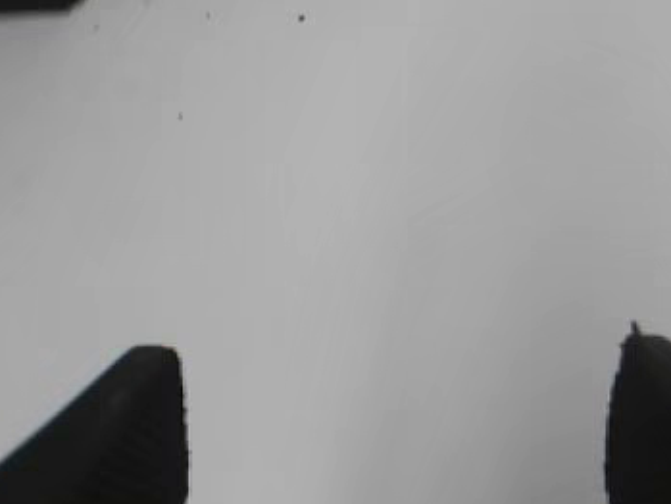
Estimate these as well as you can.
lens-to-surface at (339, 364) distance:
36.9 cm
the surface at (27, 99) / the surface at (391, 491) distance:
22.6 cm
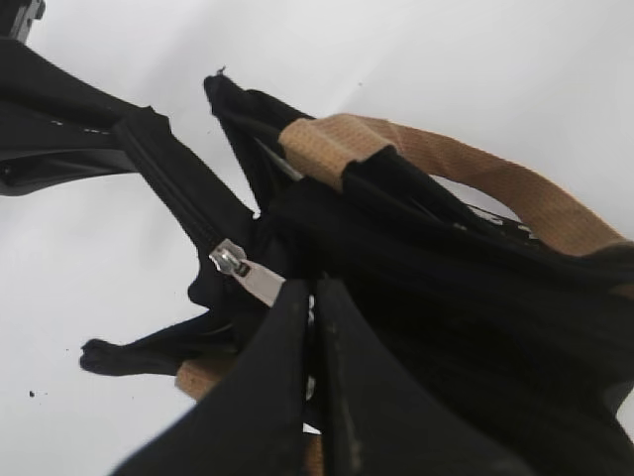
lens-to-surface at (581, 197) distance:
32.0 cm
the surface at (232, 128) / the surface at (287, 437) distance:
14.2 cm
